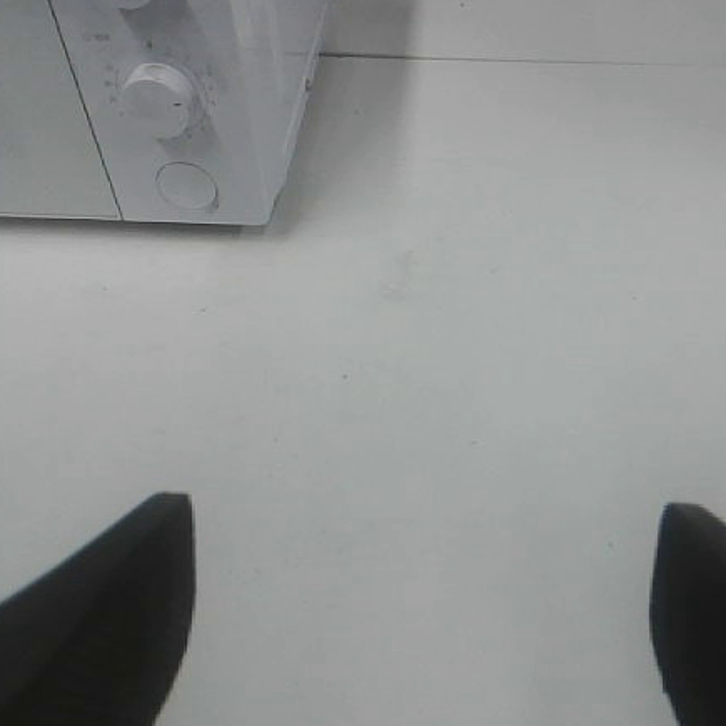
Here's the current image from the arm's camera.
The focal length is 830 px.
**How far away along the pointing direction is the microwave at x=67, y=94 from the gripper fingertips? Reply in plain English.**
That'd be 38.4 cm.

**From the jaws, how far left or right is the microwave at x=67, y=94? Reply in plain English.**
Roughly 19.3 cm to the left.

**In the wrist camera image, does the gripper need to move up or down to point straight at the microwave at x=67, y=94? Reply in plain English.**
Go up.

